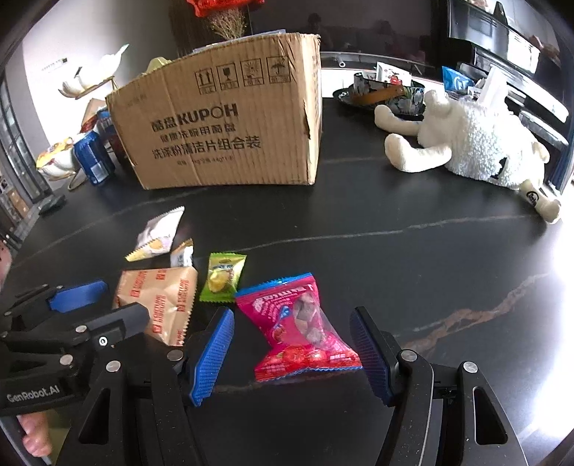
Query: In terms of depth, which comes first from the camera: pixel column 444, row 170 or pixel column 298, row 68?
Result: Pixel column 298, row 68.
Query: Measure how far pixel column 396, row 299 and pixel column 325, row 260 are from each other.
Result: 0.062 m.
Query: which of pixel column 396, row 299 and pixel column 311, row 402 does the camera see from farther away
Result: Pixel column 396, row 299.
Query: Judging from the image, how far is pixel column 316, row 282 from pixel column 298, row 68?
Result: 0.165 m.
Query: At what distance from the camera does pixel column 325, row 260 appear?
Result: 0.174 m.
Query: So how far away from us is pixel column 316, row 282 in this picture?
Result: 0.163 m.
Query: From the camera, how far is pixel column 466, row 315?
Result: 0.125 m.
